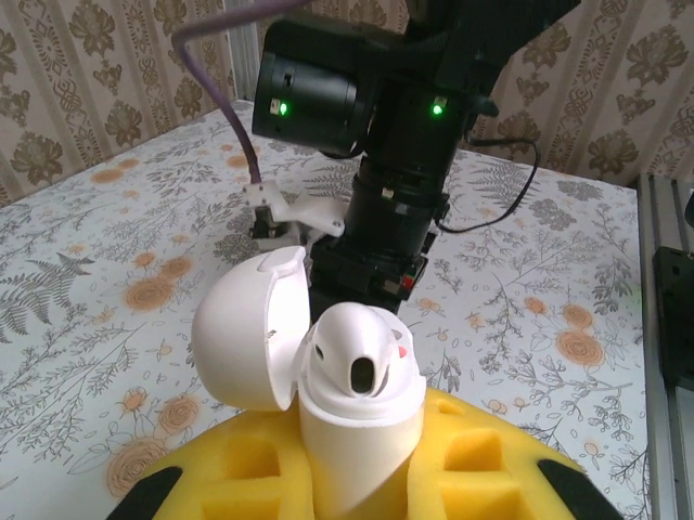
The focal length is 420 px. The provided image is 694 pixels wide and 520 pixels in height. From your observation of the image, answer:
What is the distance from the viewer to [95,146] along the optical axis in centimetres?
63.5

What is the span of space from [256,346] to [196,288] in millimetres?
382

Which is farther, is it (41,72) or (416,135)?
(41,72)

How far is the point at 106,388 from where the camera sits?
32.5 cm

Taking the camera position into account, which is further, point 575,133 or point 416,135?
point 575,133

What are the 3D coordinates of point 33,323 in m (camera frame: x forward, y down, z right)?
(0.372, 0.056, -0.283)

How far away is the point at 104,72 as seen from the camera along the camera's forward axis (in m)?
0.613

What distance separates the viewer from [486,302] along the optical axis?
1.347 feet

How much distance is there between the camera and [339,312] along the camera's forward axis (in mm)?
66

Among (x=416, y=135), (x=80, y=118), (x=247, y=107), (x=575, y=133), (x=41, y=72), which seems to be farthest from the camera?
(x=247, y=107)

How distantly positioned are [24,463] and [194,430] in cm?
10.9

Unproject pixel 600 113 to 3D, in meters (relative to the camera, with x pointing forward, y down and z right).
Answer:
(0.615, -0.217, 0.367)

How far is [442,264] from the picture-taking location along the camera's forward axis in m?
0.453

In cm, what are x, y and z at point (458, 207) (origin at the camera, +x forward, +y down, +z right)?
(54.7, -6.9, 13.9)

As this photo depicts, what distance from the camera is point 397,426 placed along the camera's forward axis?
2.37 inches

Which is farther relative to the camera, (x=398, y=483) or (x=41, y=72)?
(x=41, y=72)

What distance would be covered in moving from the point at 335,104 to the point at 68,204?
0.456 m

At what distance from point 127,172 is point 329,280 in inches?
17.76

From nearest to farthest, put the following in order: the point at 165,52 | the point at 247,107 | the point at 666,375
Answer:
1. the point at 666,375
2. the point at 165,52
3. the point at 247,107

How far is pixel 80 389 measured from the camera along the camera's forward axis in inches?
12.74

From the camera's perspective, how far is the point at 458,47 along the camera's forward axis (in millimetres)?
200

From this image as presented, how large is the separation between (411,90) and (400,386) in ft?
0.666

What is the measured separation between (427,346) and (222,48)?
28.22 inches
